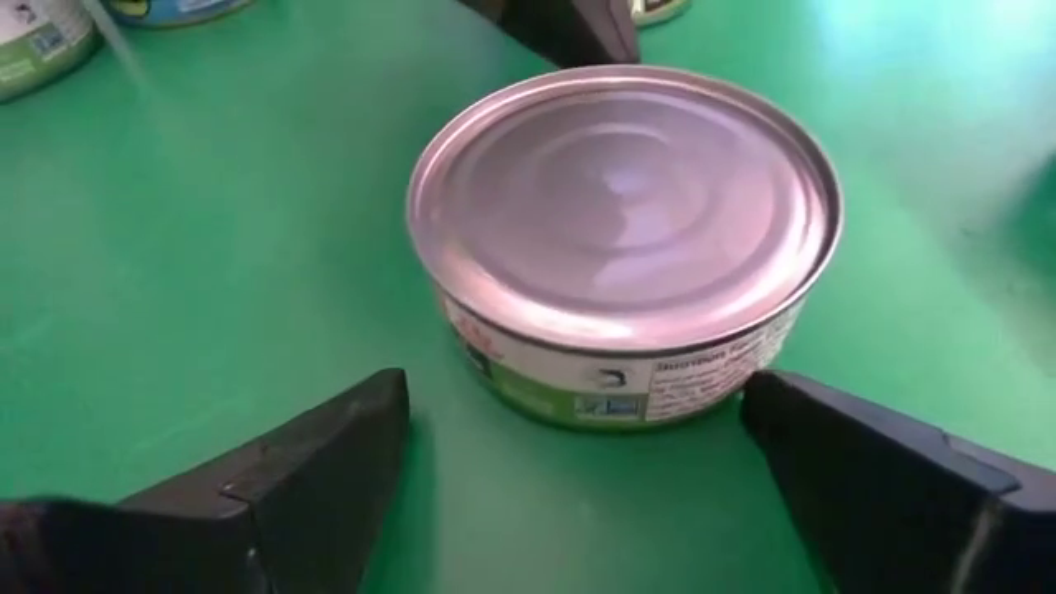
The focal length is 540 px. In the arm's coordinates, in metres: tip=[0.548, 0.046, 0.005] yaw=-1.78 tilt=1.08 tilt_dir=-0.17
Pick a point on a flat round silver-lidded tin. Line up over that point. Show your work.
Flat round silver-lidded tin: pixel (624, 231)
Where the gripper would land: (584, 390)
Error right in the picture ≈ 0.007 m
Error up in the picture ≈ 0.013 m
Picture right, in the arm's axes = (cos(yaw), sin(yaw)) = (cos(-1.78), sin(-1.78)) = (-0.208, -0.978)
Picture up, in the arm's axes = (-sin(yaw), cos(yaw)) = (0.978, -0.208)
Move = error right · picture right + error up · picture up = 0.007 · (-0.208, -0.978) + 0.013 · (0.978, -0.208) = (0.011, -0.010) m
Target = tip + move = (0.548, 0.046) + (0.011, -0.010) = (0.559, 0.036) m
Length of the move = √(0.011² + (-0.010)²) = 0.015 m
Already lined up (within 0.02 m)? 0.015 < 0.02, so yes
